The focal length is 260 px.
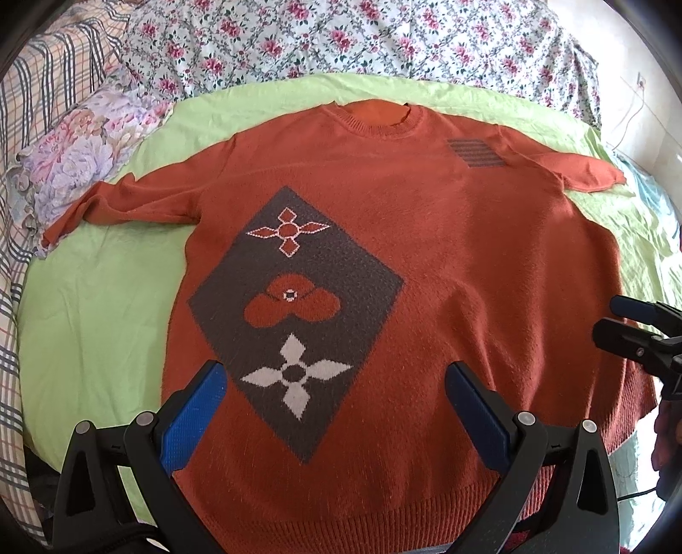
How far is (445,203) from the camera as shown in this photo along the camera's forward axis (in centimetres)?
26.9

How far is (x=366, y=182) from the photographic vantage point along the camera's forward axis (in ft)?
0.920

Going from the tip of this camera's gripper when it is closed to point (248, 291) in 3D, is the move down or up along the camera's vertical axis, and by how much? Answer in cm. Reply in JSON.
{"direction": "up", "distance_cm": 3.1}

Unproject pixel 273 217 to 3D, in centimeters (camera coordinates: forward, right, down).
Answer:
(24.5, -6.1, -6.8)

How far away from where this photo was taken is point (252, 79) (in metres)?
0.429

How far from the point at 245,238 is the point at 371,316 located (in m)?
0.135

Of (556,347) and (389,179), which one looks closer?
(556,347)

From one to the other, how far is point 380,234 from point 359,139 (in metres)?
0.196

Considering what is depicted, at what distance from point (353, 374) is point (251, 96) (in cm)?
55.1

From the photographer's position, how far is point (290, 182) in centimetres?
27.4

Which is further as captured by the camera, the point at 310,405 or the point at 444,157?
the point at 444,157

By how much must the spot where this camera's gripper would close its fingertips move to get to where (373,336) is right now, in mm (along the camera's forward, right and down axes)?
(50, 27, 0)

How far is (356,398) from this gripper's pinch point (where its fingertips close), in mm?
46

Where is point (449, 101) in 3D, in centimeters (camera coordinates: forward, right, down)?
(41.7, 24.2, -39.4)

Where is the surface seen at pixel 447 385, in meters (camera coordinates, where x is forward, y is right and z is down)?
(0.104, 0.050, 0.044)

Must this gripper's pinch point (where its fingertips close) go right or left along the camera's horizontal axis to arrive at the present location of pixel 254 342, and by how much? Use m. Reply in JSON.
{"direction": "left", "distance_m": 0.058}

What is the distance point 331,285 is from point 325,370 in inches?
2.67

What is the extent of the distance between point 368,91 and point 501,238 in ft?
1.323

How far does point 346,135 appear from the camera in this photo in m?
0.344

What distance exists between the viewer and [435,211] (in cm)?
26.1

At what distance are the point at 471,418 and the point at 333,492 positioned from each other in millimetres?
102

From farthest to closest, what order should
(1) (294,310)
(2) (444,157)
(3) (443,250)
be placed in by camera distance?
(2) (444,157)
(3) (443,250)
(1) (294,310)

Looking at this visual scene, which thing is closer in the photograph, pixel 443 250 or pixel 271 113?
pixel 443 250

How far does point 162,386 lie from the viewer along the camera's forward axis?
15.7cm

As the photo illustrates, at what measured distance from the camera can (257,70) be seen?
0.410 m

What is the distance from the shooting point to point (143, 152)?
377 millimetres

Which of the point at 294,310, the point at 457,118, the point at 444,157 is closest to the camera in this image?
the point at 294,310
